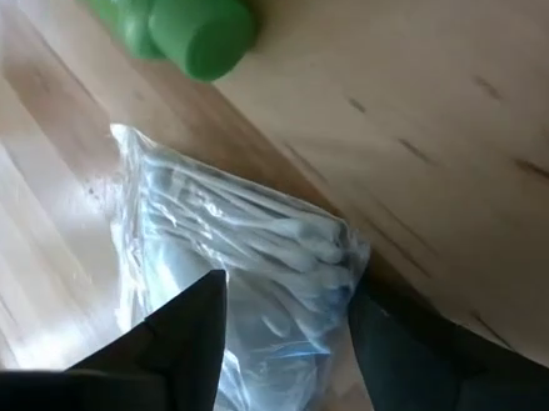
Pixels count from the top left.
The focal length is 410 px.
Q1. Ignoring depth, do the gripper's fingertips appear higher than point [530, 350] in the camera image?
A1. yes

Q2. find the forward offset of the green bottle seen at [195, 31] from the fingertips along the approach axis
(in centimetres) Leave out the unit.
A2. 0.6

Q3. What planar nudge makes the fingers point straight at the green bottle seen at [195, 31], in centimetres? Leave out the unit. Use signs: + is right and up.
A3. [-2.3, 6.6]

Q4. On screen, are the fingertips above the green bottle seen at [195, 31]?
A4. no

